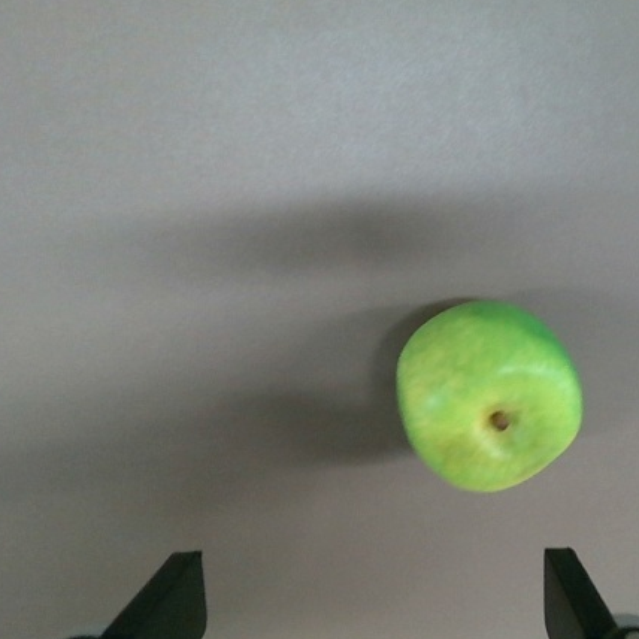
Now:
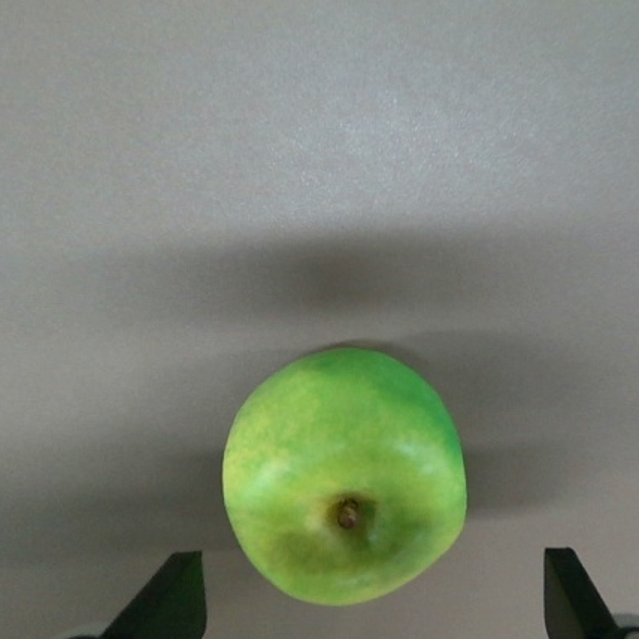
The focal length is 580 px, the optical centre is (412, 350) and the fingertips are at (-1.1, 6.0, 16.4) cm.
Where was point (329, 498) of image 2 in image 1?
[489, 408]
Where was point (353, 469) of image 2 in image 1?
[510, 386]
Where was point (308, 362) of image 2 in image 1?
[461, 310]
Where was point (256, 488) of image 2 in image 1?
[439, 402]
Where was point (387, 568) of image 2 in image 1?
[527, 460]
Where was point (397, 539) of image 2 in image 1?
[537, 438]
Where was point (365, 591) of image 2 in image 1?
[510, 478]
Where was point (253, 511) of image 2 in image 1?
[436, 418]
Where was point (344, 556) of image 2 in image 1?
[497, 451]
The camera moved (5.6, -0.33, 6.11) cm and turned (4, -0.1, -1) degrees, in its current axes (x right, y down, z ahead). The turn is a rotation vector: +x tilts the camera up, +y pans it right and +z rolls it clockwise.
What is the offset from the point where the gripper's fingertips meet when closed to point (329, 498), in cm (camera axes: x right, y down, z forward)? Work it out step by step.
In image 1: (489, 408)
Lens distortion: small
Without the rotation = (489, 408) rotated by (-4, 0.1, 1) degrees = (489, 451)
Disparity in x = 489 - 329 = 160 px
Pixels from centre = 489 - 412 = 77 px
Depth = (focal length * move right - pixels from centre * move ahead) / disparity = (580 * 5.6 - 77 * 6.11) / 160 = (3248 - 470.47) / 160 = 2777.53 / 160 = 17.4 cm
Right of the camera = (x - centre x) * depth / focal length = (329 - 412) * 17.4 / 580 = -2.5 cm
Down from the camera = (y - centre y) * depth / focal length = (498 - 350) * 17.4 / 580 = 4.4 cm
Offset = (right, down, depth) - fingertips = (-2.5, 4.4, 17.4) - (-1.1, 6.0, 16.4) = (-1.4, -1.6, 1.0) cm
Would closing now pinch that exact spot? maybe
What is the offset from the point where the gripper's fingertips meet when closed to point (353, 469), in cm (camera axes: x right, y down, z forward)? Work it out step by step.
In image 1: (510, 386)
Lens distortion: small
Without the rotation = (510, 386) rotated by (-4, 0.1, 1) degrees = (511, 429)
Disparity in x = 511 - 353 = 158 px
Pixels from centre = 511 - 412 = 99 px
Depth = (focal length * move right - pixels from centre * move ahead) / disparity = (580 * 5.6 - 99 * 6.11) / 158 = (3248 - 604.89) / 158 = 2643.11 / 158 = 16.7 cm
Right of the camera = (x - centre x) * depth / focal length = (353 - 412) * 16.7 / 580 = -1.7 cm
Down from the camera = (y - centre y) * depth / focal length = (469 - 350) * 16.7 / 580 = 3.4 cm
Offset = (right, down, depth) - fingertips = (-1.7, 3.4, 16.7) - (-1.1, 6.0, 16.4) = (-0.6, -2.6, 0.3) cm
Would closing now pinch that exact spot? no
